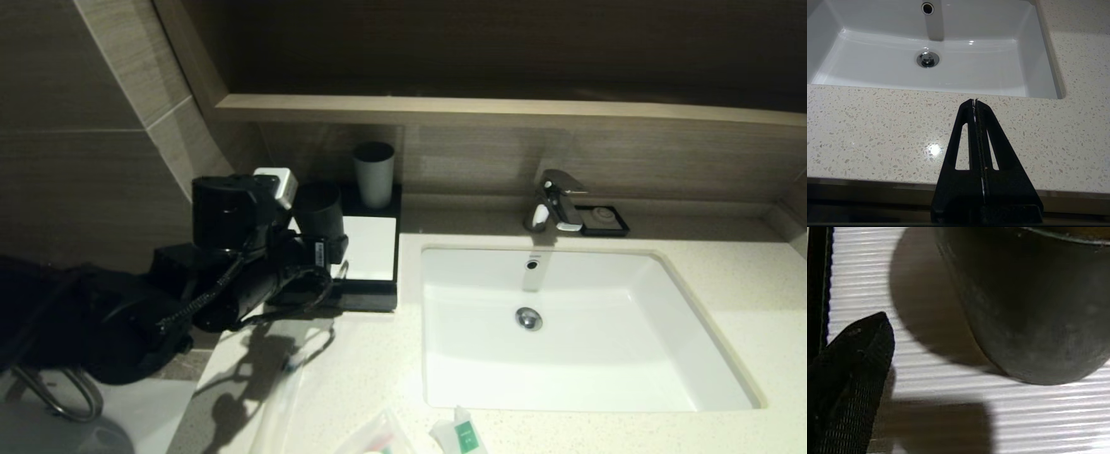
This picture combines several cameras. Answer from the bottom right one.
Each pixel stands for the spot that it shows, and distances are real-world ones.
Compute the norm of the vector from the point at (959, 402) to the point at (928, 318).
Answer:
36 mm
Compute the norm of the vector from the point at (951, 371) to the point at (889, 402).
Answer:
25 mm
Compute the norm of the vector from the point at (829, 312) to the point at (1025, 272).
Answer:
128 mm
Give me the depth of the point at (889, 402).
Answer:
183 mm
